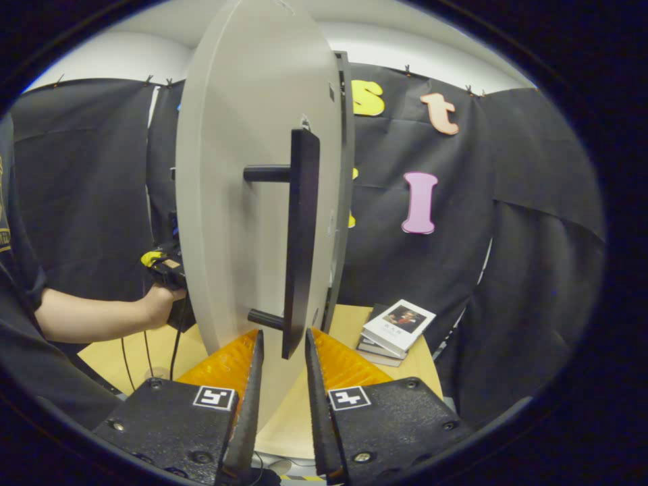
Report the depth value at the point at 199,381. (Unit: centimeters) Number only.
6.4
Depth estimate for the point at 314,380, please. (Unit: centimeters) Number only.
7.7
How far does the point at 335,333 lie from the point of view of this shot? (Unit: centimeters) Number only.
61.4
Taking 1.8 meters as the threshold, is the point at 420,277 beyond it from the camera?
No
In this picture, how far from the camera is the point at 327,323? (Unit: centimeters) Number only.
44.8
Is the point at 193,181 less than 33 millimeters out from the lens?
No
